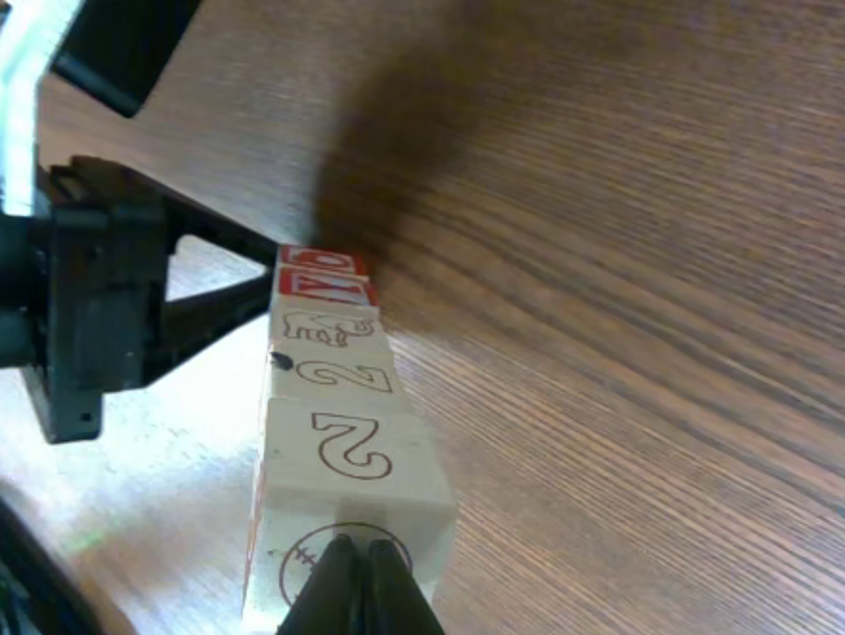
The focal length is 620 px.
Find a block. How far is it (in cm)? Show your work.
Location: (352, 481)
Opposite edges: (254, 511), (454, 531)
Apparent span = √((454 - 254)² + (531 - 511)²) = 201 px
True span ≈ 3.0 cm
Depth = focal length × true span / apparent span = 620 × 3.0 / 201 = 9.3 cm
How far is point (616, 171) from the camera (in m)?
0.172
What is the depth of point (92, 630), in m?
0.424
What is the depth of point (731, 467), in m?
0.166
